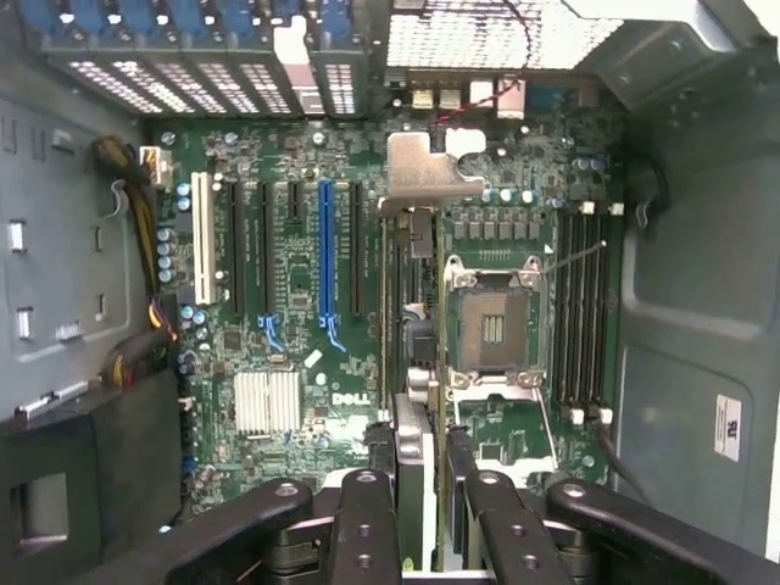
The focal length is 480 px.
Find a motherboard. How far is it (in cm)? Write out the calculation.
Position in the image: (310, 291)
Edges: (179, 313), (618, 283)
Apparent size = √((618 - 179)² + (313 - 283)²) = 440 px
Real size ≈ 30.5 cm
Distance from the camera = focal length × real size / apparent size = 480 × 30.5 / 440 = 33.3 cm
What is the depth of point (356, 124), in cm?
32.2
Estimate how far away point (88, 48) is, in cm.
20.9
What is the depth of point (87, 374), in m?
0.26
